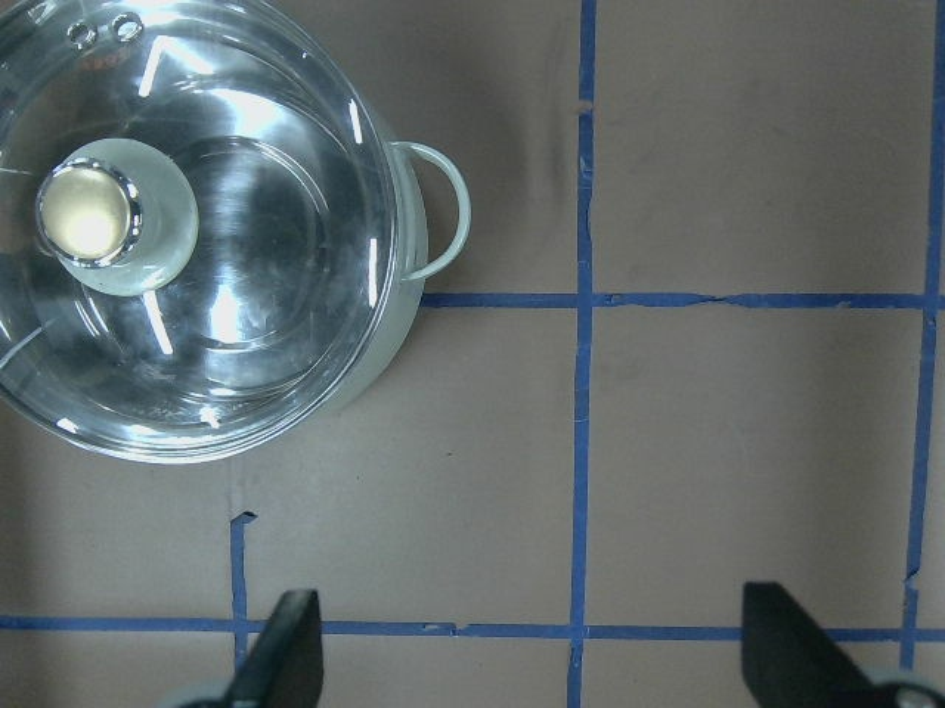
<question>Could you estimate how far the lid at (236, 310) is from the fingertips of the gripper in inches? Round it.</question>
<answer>11 inches</answer>
